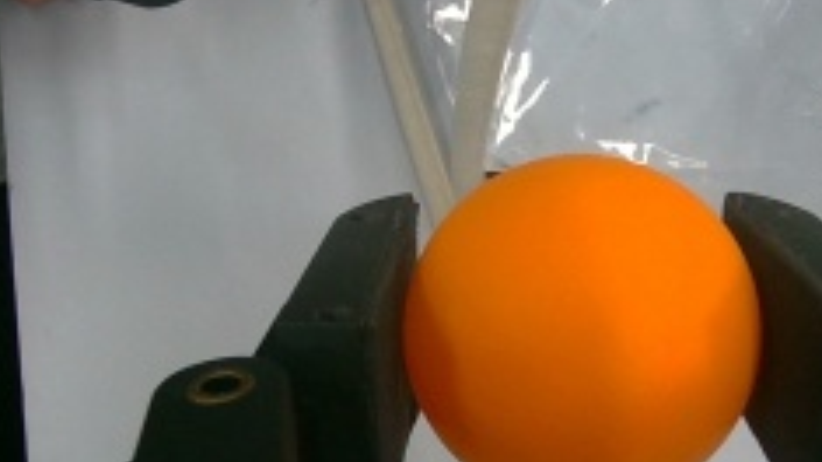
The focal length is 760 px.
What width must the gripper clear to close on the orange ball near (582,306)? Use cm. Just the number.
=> 4.3
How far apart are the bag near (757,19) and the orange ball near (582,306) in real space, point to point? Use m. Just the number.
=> 0.260
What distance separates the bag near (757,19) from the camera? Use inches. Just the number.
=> 12.0
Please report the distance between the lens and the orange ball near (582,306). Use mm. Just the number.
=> 84
